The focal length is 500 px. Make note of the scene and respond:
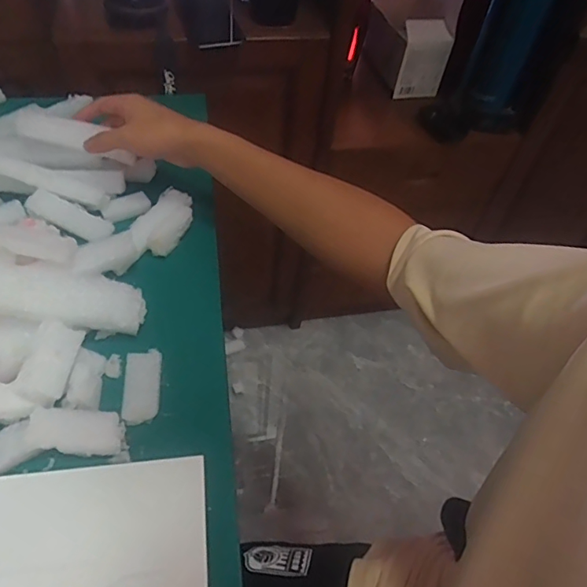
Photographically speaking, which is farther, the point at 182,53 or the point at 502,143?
the point at 502,143

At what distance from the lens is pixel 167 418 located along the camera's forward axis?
1.389 feet

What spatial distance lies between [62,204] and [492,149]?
0.862 metres

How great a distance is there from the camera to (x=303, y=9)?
0.734 m

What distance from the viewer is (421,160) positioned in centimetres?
100.3

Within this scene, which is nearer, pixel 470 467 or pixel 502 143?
pixel 502 143

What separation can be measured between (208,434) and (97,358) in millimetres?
121

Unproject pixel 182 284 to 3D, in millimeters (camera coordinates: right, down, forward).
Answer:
(-115, -9, 516)

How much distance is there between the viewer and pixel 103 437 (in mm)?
398

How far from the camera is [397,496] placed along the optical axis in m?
1.137

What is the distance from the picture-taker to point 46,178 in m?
0.517

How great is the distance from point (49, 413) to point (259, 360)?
957mm

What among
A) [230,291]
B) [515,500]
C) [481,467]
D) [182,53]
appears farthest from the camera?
[230,291]

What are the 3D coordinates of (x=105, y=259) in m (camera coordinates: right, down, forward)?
(-0.180, -0.033, 0.475)

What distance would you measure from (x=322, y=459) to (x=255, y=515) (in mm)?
203

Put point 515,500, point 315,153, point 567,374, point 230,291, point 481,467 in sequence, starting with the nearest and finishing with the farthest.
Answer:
1. point 567,374
2. point 515,500
3. point 315,153
4. point 481,467
5. point 230,291

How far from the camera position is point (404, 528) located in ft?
3.600

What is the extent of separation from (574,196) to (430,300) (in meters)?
1.016

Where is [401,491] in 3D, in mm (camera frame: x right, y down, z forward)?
(244, 447, 1144)

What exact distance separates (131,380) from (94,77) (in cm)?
51.2

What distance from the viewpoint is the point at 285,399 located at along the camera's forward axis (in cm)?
127.2

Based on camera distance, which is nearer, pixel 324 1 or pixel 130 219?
pixel 130 219

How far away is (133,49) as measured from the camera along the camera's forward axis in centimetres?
71.5
